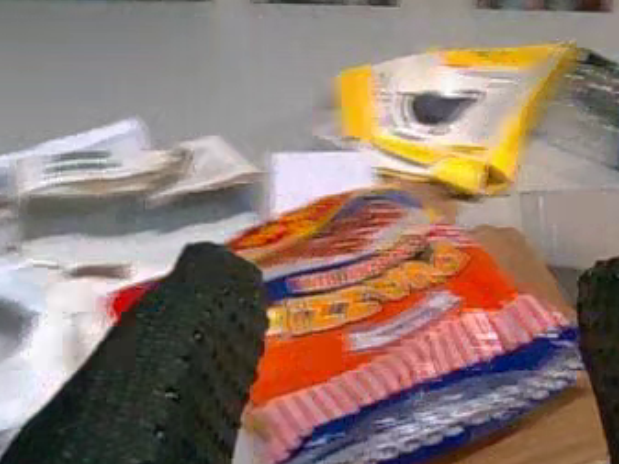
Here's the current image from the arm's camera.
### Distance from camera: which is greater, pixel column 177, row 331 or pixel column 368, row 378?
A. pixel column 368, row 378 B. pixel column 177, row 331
A

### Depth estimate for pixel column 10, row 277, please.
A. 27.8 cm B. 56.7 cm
A

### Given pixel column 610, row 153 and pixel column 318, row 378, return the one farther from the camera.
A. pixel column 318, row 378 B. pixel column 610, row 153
B

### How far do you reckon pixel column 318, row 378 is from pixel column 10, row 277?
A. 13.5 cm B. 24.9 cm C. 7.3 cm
A

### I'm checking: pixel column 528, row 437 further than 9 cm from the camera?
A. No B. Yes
B

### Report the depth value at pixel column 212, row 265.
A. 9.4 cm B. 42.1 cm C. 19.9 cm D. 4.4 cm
A

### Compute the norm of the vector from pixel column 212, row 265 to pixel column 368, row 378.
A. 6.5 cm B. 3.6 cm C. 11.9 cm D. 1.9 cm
C

